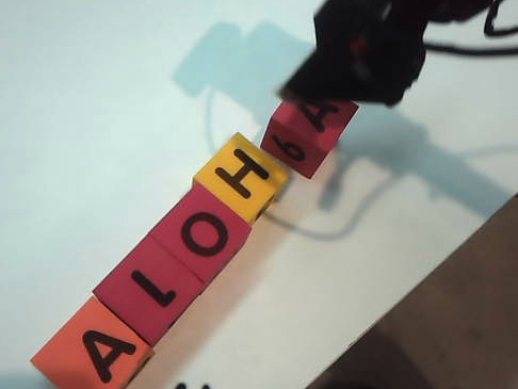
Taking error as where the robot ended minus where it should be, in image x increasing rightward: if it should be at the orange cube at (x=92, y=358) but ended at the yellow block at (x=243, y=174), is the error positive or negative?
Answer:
positive
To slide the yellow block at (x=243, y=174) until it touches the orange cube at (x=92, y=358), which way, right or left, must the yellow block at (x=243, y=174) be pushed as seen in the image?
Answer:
left
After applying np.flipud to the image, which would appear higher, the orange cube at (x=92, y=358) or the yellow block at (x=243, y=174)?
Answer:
the orange cube
